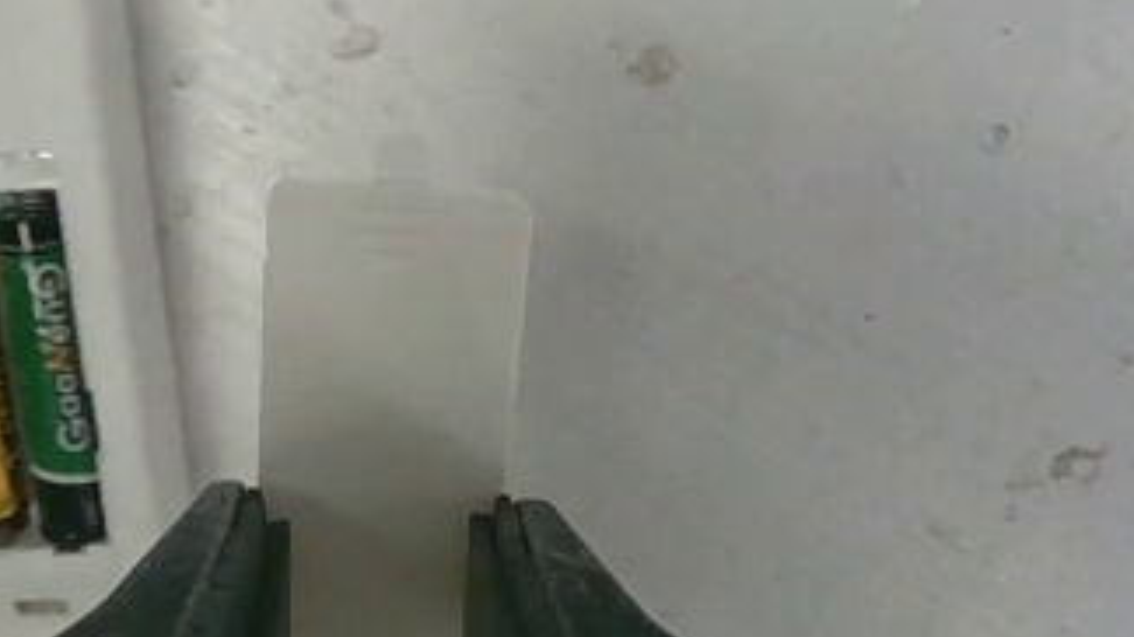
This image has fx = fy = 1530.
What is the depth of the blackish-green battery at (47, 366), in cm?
19.3
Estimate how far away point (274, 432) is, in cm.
14.4
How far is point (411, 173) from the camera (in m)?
0.19
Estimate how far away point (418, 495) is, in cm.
14.6
